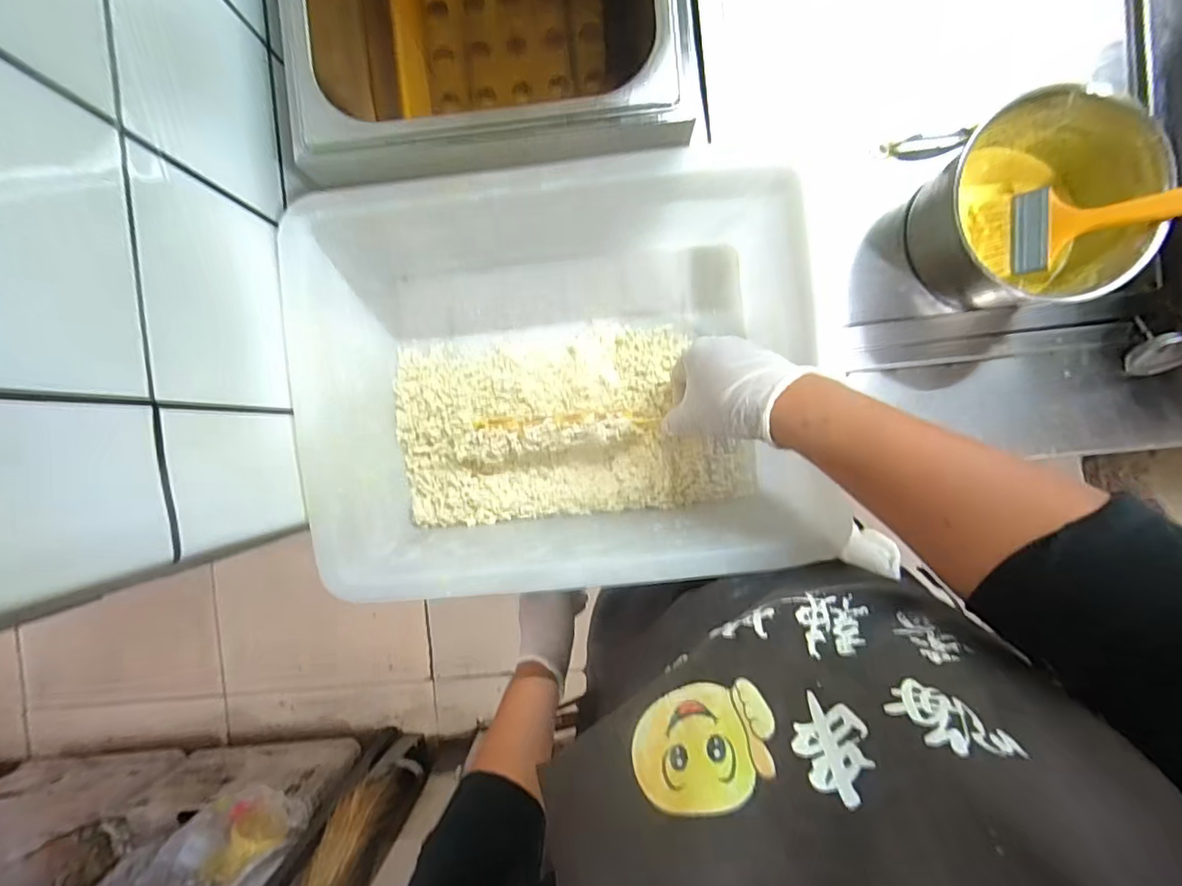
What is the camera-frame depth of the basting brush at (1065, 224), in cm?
46.3
